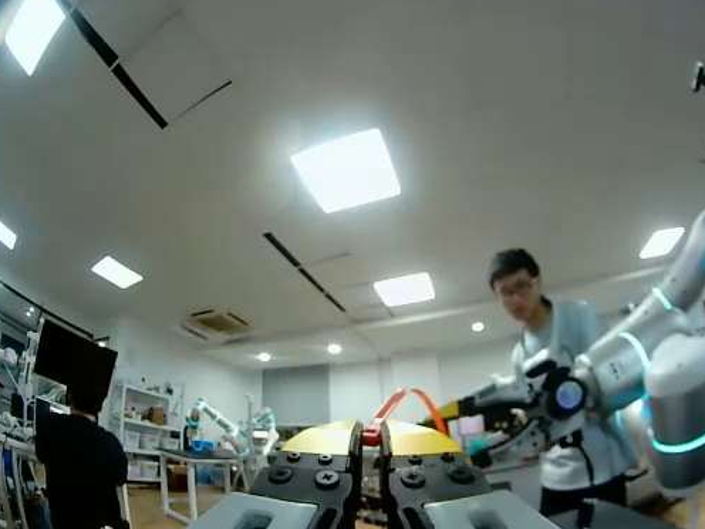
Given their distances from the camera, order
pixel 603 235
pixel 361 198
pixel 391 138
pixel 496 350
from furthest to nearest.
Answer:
pixel 496 350 → pixel 603 235 → pixel 361 198 → pixel 391 138

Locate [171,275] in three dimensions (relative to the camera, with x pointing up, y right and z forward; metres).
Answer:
(-0.075, -2.033, 2.943)

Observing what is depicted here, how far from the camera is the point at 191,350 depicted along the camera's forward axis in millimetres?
4661

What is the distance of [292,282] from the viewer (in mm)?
3199

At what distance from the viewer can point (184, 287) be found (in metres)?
3.19

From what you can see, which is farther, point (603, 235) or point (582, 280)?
point (582, 280)

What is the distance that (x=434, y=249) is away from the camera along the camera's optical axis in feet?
9.10

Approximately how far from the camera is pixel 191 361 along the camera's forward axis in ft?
14.97

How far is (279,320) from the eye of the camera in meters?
4.04

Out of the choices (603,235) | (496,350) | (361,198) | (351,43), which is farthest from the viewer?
(496,350)

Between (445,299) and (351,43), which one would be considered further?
(445,299)

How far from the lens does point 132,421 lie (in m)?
2.89

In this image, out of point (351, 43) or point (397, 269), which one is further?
point (397, 269)

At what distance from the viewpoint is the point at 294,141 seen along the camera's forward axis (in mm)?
1745

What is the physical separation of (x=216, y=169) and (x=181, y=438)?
409.2 centimetres

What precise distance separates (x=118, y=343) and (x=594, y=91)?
5987mm

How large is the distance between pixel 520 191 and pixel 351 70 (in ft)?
5.20

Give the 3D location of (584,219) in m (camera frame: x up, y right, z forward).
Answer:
(0.506, 2.268, 2.310)

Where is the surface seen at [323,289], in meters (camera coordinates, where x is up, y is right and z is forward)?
(-0.276, -0.327, 3.362)

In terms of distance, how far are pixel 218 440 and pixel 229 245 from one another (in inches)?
147.99

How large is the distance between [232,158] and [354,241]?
1280 millimetres

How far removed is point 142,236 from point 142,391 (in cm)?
250.7

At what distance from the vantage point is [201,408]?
87.08 inches
